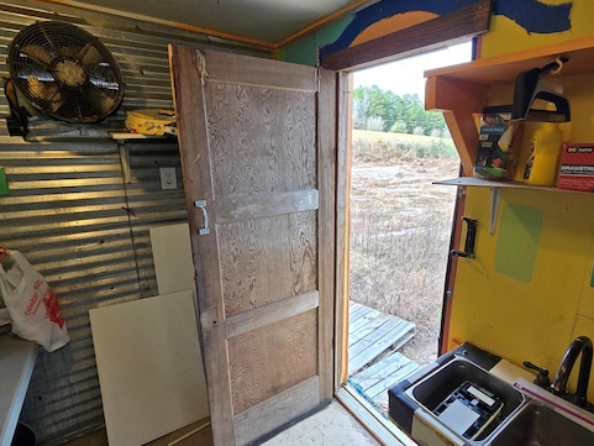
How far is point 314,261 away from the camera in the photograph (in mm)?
1906

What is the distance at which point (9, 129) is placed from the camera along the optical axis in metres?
1.73

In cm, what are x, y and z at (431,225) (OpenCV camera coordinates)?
(105, 2, 242)

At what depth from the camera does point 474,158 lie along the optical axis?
1131 mm

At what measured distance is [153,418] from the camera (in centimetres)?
200

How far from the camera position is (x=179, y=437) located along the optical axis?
6.55 ft

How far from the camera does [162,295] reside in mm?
2106

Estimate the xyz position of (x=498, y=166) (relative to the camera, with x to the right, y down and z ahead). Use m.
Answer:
(0.67, -0.19, 1.03)

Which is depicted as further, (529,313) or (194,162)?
(194,162)

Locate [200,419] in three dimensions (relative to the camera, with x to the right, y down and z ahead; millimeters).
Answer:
(-614, 1286, 2133)

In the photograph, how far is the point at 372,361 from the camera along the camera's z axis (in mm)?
2510

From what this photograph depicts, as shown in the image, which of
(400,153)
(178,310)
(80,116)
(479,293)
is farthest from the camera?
(400,153)

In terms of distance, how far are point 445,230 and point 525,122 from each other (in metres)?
1.32

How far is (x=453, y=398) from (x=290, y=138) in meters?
1.36

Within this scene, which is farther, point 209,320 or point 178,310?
point 178,310

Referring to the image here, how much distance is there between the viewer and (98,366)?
6.39 feet

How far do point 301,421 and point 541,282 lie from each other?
1.65 m

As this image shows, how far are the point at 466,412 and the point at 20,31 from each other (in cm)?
242

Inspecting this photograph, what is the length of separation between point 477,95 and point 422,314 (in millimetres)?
2214

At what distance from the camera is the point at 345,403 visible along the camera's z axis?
2127mm

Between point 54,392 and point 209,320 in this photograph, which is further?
point 54,392

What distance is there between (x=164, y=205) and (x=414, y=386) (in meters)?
1.73

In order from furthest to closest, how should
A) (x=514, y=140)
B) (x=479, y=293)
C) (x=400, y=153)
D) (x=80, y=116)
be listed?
1. (x=400, y=153)
2. (x=80, y=116)
3. (x=479, y=293)
4. (x=514, y=140)
